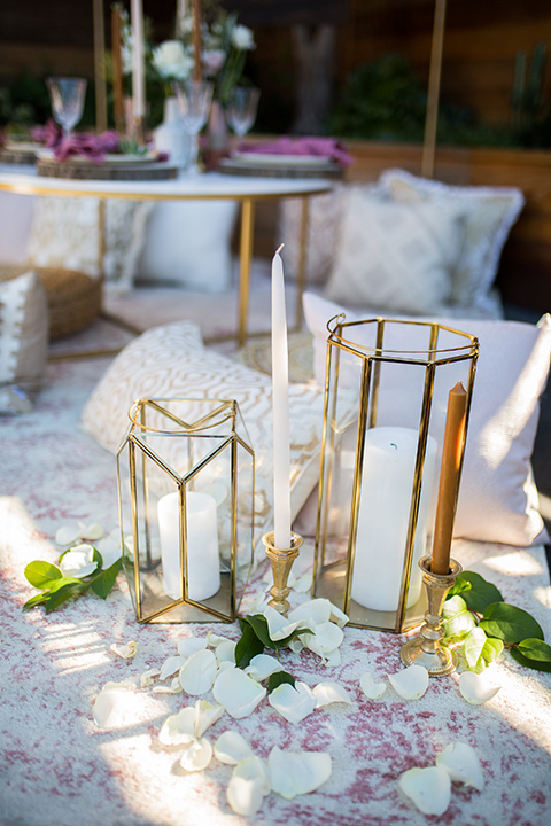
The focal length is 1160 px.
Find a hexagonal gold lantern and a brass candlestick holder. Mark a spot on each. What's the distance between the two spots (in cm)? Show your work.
Hexagonal gold lantern: at (186, 508), depth ≈ 114.0 cm
Brass candlestick holder: at (433, 624), depth ≈ 107.7 cm
Offset in the image plane ≈ 25.5 cm
Depth offset = 114.0 − 107.7 = 6.3 cm
Straight-line distance = √(offset in the image plane² + depth offset²) = √(25.5² + 6.3²) = 26.3 cm
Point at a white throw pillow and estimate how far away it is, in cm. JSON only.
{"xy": [210, 381], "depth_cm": 138.8}
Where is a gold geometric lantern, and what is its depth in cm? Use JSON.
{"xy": [383, 462], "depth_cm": 112.5}
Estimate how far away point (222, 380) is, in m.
1.388
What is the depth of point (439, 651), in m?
1.106
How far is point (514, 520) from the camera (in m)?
1.313
